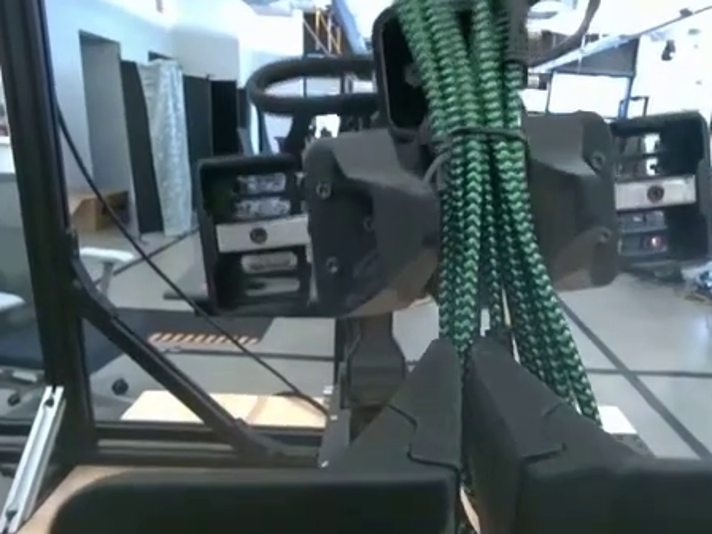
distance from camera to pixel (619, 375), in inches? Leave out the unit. 109.1
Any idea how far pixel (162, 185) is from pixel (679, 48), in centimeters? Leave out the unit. 495.3
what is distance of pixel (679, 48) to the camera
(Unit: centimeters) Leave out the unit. 435.5
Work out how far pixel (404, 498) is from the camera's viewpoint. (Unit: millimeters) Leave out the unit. 34
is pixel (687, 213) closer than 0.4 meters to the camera Yes.
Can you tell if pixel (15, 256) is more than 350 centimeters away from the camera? No.
